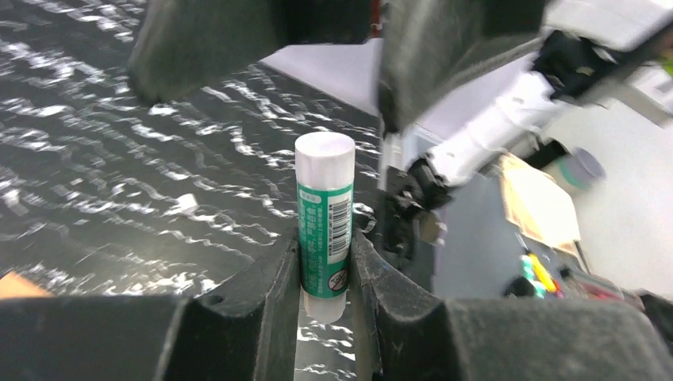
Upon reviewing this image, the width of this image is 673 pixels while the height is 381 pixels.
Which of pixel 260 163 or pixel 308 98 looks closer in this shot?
pixel 260 163

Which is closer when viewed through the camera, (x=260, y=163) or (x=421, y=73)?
(x=421, y=73)

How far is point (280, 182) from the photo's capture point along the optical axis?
0.586 m

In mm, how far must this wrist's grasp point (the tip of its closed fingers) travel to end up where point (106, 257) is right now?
377

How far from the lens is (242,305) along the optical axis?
0.069 m

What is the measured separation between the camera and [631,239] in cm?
203.1

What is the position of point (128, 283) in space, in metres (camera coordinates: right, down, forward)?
(-0.240, 0.107, 0.405)

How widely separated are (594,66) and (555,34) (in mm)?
58

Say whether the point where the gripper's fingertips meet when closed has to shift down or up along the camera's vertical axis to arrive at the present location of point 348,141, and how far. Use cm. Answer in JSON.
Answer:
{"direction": "up", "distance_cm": 3.4}

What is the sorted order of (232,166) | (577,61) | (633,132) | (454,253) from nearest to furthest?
(577,61), (232,166), (454,253), (633,132)

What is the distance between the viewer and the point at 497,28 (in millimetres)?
104

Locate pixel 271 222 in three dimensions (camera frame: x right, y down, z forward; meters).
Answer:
(-0.092, 0.045, 0.536)

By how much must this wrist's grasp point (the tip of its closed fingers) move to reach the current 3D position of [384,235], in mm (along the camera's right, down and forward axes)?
(100, 57, 468)

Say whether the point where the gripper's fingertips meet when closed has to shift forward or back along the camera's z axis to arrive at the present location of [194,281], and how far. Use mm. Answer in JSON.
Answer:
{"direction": "forward", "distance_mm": 292}

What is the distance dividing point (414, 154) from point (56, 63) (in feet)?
2.250

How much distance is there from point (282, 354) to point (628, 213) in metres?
2.732

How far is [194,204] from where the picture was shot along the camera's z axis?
495 millimetres

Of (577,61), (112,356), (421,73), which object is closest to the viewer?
(112,356)

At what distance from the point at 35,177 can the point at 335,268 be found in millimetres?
476

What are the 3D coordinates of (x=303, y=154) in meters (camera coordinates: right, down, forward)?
(-0.008, -0.012, 0.103)

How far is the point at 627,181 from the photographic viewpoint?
7.054 ft

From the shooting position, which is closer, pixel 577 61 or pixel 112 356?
pixel 112 356

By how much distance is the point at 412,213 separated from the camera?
644 millimetres

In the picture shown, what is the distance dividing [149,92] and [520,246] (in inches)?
34.32

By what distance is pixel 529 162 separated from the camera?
8.465 feet

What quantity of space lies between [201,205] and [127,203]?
3.75 inches

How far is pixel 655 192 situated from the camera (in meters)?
2.000
